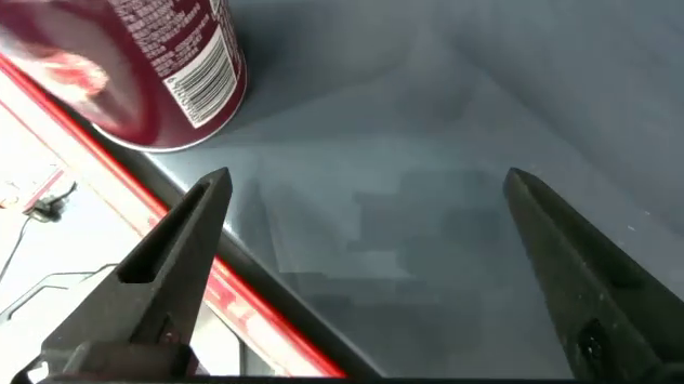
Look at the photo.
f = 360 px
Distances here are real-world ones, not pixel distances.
<question>I'd like to know the distance between the spot at pixel x=671, y=277 and the spot at pixel x=255, y=120. Use a full sentence.</question>
<answer>The straight-line distance between the spot at pixel x=671, y=277 and the spot at pixel x=255, y=120 is 19.1cm.</answer>
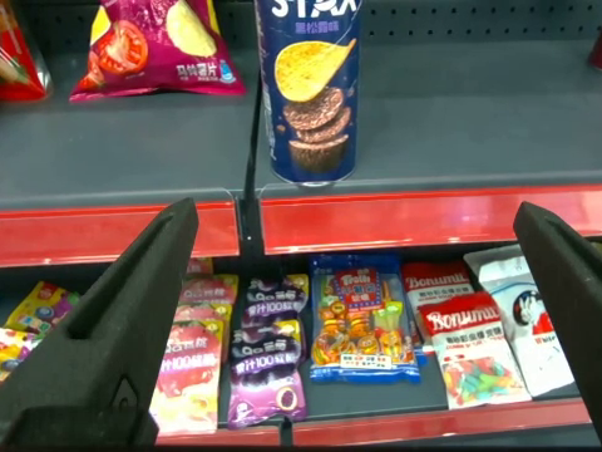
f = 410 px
<question>I'd like to know the distance between the spot at pixel x=348, y=388 and the spot at pixel x=137, y=291. Use a full sentence.</question>
<answer>The straight-line distance between the spot at pixel x=348, y=388 and the spot at pixel x=137, y=291 is 56.0cm.</answer>
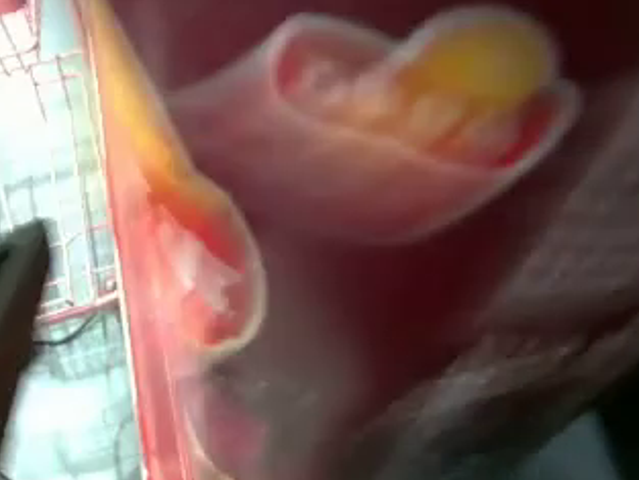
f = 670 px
<question>I'd like to know the distance between the spot at pixel x=31, y=137 and the spot at pixel x=72, y=231. Use a full sentence.</question>
<answer>The straight-line distance between the spot at pixel x=31, y=137 and the spot at pixel x=72, y=231 is 26.4cm.</answer>
